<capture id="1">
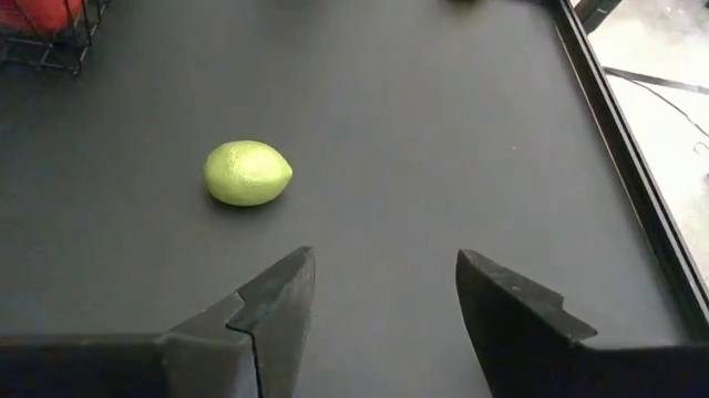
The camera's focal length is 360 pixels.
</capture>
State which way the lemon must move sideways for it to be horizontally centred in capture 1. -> Right
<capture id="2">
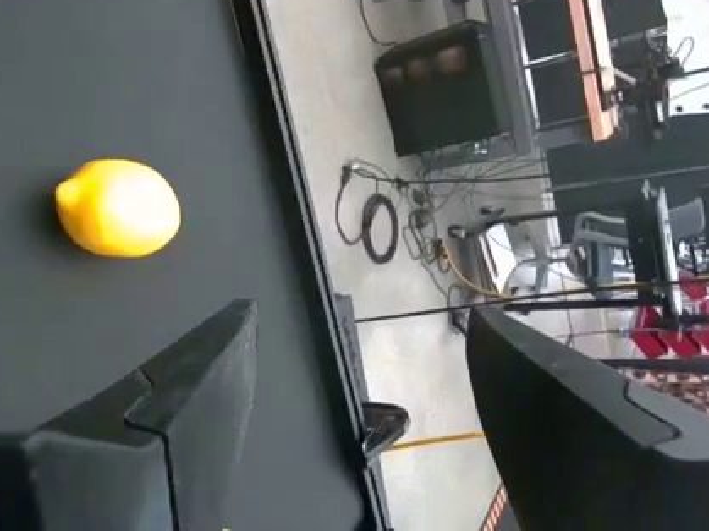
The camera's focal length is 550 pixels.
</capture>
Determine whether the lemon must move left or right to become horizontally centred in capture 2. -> Right
